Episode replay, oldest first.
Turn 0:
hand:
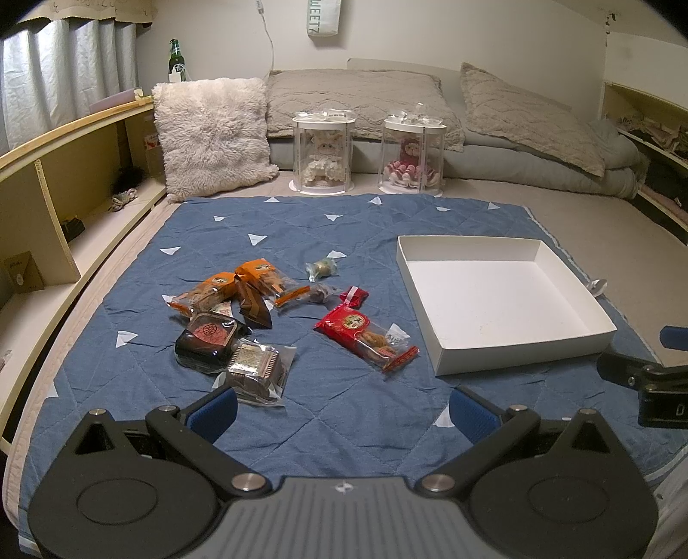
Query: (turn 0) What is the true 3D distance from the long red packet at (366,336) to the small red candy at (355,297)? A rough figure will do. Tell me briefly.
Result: I get 4 inches.
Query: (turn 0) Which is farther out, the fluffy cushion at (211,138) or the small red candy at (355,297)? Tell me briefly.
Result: The farther one is the fluffy cushion.
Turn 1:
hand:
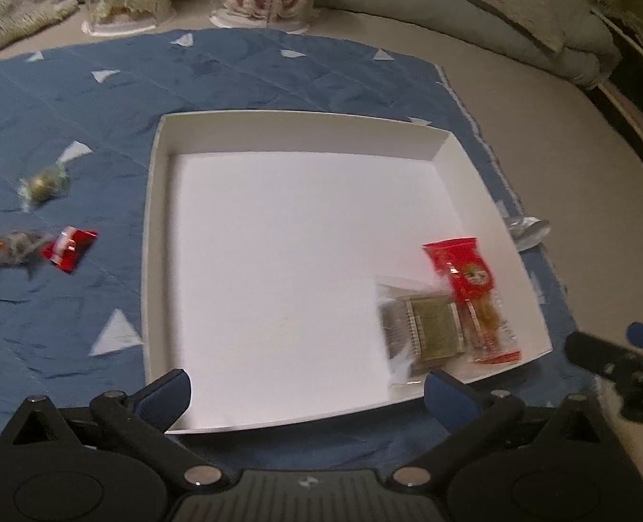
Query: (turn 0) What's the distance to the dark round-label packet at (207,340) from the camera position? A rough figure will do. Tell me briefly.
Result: 14 inches or so.
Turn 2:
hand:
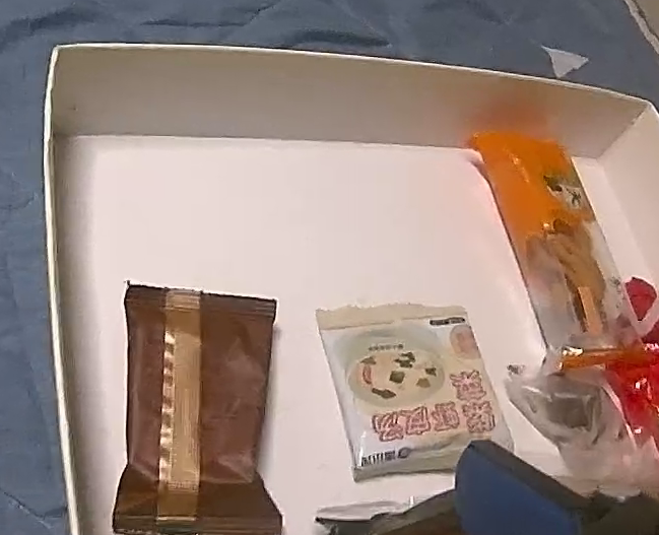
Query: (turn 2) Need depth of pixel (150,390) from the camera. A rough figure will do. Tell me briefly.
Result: Looks like 10 inches.
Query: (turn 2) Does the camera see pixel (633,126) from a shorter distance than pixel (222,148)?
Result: No
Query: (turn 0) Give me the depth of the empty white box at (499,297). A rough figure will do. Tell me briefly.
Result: It's roughly 20 inches from the lens.
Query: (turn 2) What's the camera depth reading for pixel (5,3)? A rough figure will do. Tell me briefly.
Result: Approximately 13 inches.
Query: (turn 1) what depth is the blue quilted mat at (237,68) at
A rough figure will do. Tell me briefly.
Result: 17 inches.
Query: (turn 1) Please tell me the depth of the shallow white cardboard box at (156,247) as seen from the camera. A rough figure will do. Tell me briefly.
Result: Approximately 10 inches.
